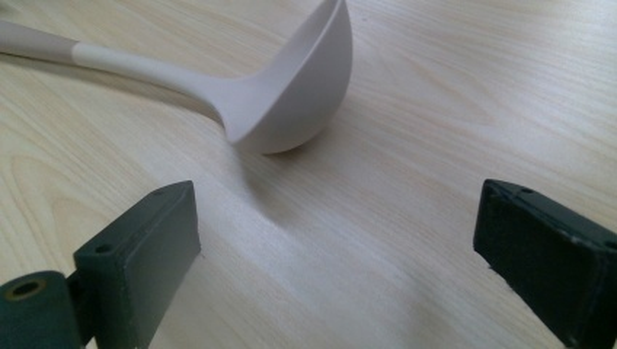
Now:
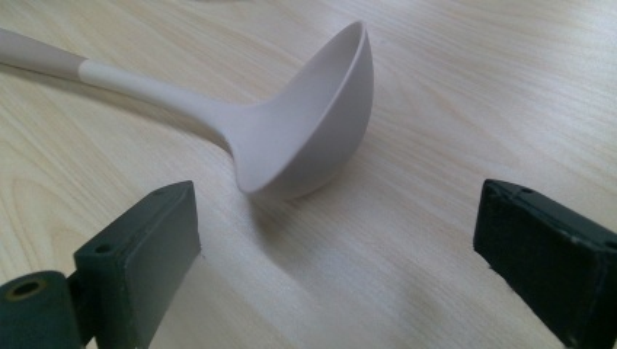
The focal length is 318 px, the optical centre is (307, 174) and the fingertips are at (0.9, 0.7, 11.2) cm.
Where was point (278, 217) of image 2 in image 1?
[267, 177]
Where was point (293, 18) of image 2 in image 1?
[278, 2]
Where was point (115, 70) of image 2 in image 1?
[107, 51]
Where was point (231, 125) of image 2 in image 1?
[219, 96]
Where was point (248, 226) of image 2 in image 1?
[239, 186]
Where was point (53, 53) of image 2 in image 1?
[46, 38]
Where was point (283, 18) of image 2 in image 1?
[267, 1]
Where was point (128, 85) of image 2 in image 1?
[121, 65]
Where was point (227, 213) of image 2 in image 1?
[219, 176]
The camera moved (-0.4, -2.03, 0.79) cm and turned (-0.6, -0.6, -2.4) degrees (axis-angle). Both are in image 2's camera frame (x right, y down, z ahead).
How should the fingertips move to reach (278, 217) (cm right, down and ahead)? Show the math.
In image 1: (267, 177)
Lens distortion: small
Corrected for the turn = (267, 177) rotated by (0.6, 0.6, 2.4) degrees = (270, 172)
Disparity in y = 172 - 217 = -45 px
Pixels from centre = 172 - 174 = -2 px
Depth = (focal length · move down - pixels from centre · move ahead) / disparity = (318 · (-2.03) - (-2) · 0.79) / (-45) = (-645.54 - (-1.58)) / (-45) = -643.96 / (-45) = 14.3 cm
Right of the camera = (x - centre x) · depth / focal length = (278 - 307) · 14.3 / 318 = -1.3 cm
Down from the camera = (y - centre y) · depth / focal length = (217 - 174) · 14.3 / 318 = 1.9 cm
Offset = (right, down, depth) - fingertips = (-1.3, 1.9, 14.3) - (0.9, 0.7, 11.2) = (-2.2, 1.2, 3.1) cm
Is that point where the fingertips would close? no
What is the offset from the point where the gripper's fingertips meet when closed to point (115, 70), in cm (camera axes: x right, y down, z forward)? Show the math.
In image 1: (107, 51)
Lens distortion: small
Corrected for the turn = (107, 51) rotated by (0.6, 0.6, 2.4) degrees = (116, 40)
Disparity in y = 40 - 70 = -30 px
Pixels from centre = 40 - 174 = -134 px
Depth = (focal length · move down - pixels from centre · move ahead) / disparity = (318 · (-2.03) - (-134) · 0.79) / (-30) = (-645.54 - (-105.86)) / (-30) = -539.68 / (-30) = 18.0 cm
Right of the camera = (x - centre x) · depth / focal length = (115 - 307) · 18.0 / 318 = -10.9 cm
Down from the camera = (y - centre y) · depth / focal length = (70 - 174) · 18.0 / 318 = -5.9 cm
Offset = (right, down, depth) - fingertips = (-10.9, -5.9, 18.0) - (0.9, 0.7, 11.2) = (-11.8, -6.6, 6.8) cm
Is that point where the fingertips would close? no
